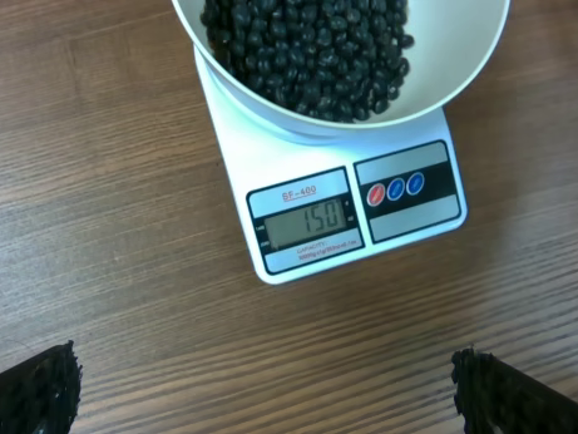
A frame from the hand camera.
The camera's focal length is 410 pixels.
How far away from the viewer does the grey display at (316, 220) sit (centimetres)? 26.3 centimetres
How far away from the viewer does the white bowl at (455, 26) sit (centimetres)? 22.4 centimetres
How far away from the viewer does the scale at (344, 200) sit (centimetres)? 26.5 centimetres
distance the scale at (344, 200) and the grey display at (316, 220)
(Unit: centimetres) 2.2 centimetres
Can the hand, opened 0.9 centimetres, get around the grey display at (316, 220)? Nope
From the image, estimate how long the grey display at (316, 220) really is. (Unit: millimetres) 51 millimetres
